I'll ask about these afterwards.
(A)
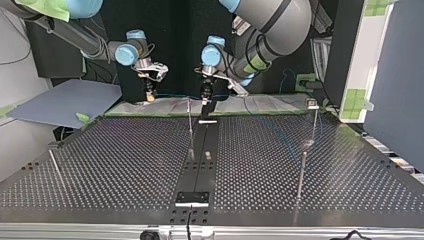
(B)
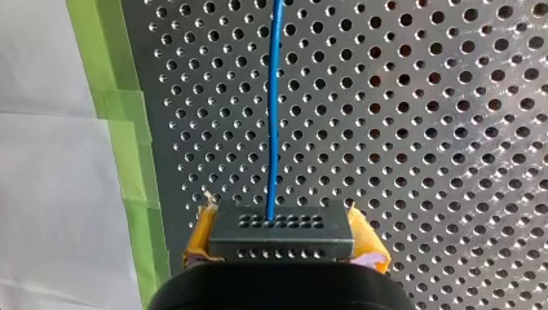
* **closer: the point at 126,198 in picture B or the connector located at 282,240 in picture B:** The connector located at 282,240 in picture B.
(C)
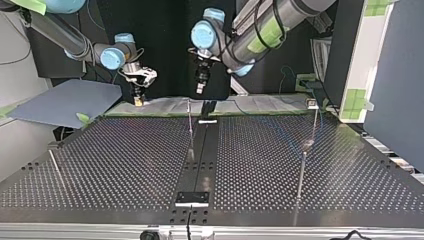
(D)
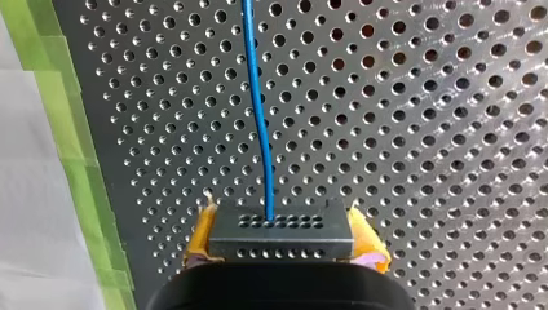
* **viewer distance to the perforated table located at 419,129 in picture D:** 11 inches.
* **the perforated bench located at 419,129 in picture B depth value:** 11 inches.
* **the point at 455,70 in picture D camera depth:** 10 inches.
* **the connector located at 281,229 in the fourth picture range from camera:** 4 inches.
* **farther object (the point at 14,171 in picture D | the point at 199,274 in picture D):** The point at 14,171 in picture D.
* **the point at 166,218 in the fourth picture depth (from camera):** 15 inches.
